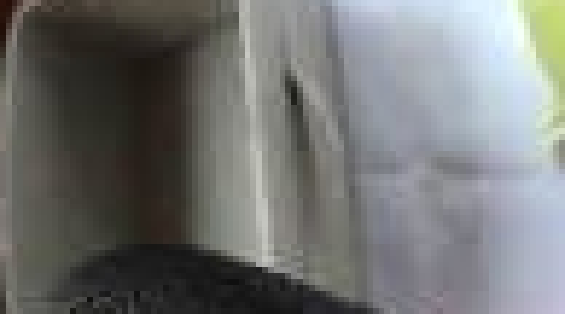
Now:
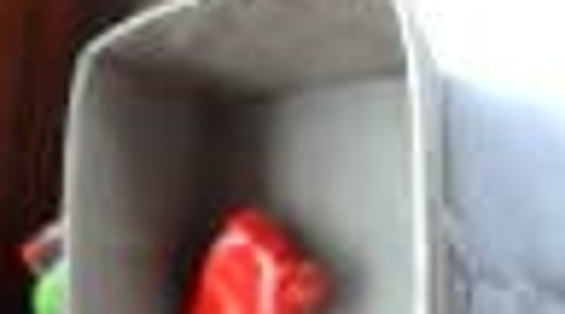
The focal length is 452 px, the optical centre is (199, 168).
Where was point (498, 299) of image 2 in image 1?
[397, 186]
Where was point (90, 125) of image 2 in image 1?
[21, 82]
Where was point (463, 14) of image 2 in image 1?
out of view
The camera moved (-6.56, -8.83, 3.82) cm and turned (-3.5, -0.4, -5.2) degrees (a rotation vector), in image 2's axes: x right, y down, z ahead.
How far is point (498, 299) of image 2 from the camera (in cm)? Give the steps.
In image 1: (397, 186)
Lens distortion: too large to triangulate
Depth ≈ 28.1 cm
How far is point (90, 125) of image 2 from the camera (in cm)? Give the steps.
In image 1: (21, 82)
Lens distortion: too large to triangulate
Depth ≈ 34.3 cm
